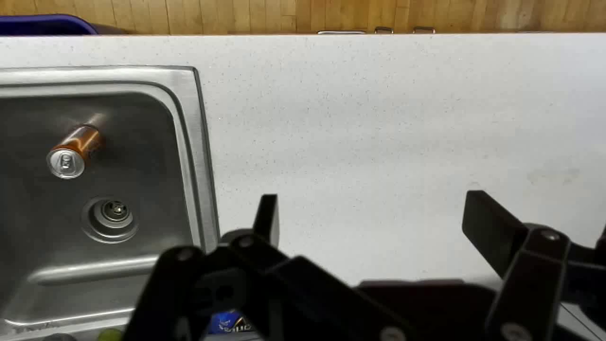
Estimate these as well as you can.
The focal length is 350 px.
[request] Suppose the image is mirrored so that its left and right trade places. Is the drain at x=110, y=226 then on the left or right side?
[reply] right
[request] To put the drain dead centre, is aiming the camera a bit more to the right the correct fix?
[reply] no
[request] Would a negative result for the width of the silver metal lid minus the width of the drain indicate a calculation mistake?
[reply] no
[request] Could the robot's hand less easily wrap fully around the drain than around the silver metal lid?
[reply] yes
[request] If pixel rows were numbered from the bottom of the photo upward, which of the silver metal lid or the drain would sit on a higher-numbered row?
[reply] the silver metal lid
